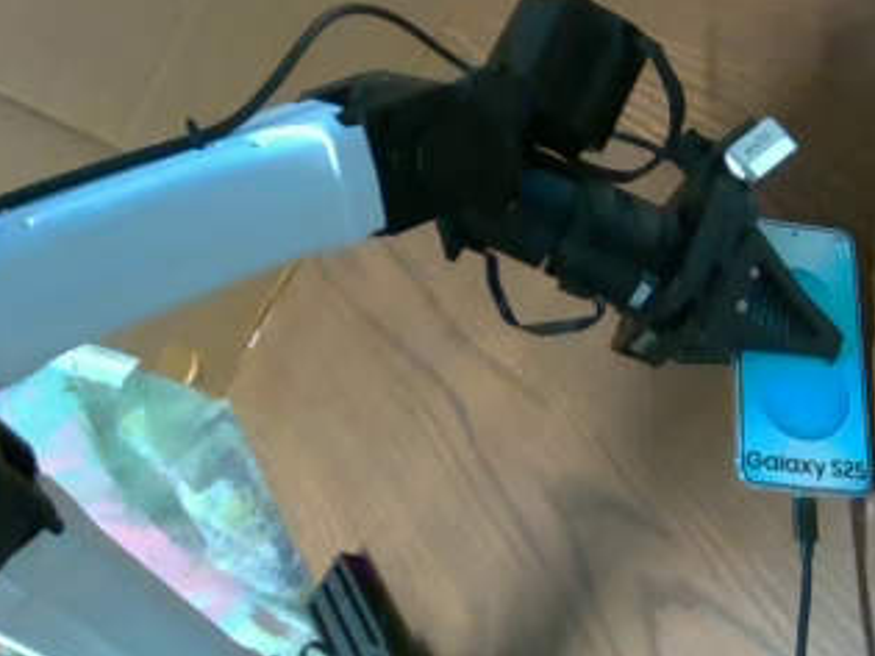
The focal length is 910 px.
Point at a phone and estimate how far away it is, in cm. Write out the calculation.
Pixel: (801, 393)
Endpoints: (737, 358), (865, 358)
Apparent span = 865 - 737 = 128 px
Physical span ≈ 6.6 cm
Distance from the camera = focal length * physical span / apparent span = 910 * 6.6 / 128 = 46.9 cm
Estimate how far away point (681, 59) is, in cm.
63.8
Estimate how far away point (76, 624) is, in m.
0.374
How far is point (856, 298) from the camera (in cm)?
47.2
